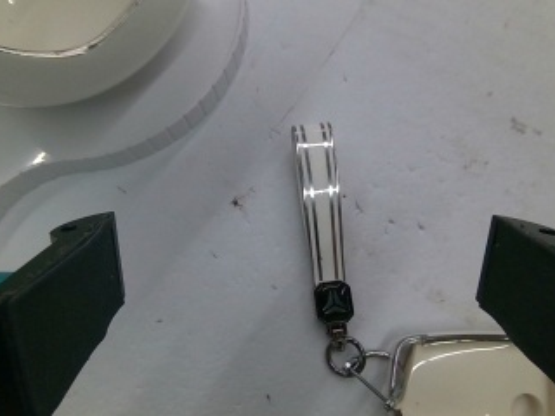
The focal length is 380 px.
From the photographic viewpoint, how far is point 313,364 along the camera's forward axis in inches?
6.48

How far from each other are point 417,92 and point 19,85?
0.586 ft

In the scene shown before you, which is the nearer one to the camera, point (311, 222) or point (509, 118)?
point (311, 222)

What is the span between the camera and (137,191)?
0.596 feet

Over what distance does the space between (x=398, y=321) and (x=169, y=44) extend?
0.567ft

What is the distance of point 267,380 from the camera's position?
0.534ft

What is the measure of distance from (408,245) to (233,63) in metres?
0.12

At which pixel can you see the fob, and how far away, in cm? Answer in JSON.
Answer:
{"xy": [467, 377], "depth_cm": 16.3}

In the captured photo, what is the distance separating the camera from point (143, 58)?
149 mm

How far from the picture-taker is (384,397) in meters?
0.16

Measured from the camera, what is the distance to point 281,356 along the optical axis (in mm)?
165

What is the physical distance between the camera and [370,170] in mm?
187

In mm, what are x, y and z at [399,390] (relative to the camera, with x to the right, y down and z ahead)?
(52, 78, 162)

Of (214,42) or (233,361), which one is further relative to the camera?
(214,42)

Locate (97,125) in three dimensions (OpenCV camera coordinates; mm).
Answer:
(-86, -39, 175)

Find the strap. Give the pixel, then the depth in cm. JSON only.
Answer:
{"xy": [318, 203], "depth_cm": 17.5}

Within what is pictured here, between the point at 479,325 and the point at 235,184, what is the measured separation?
5.04 inches

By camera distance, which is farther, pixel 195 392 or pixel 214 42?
pixel 214 42

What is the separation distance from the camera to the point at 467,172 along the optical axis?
0.19m
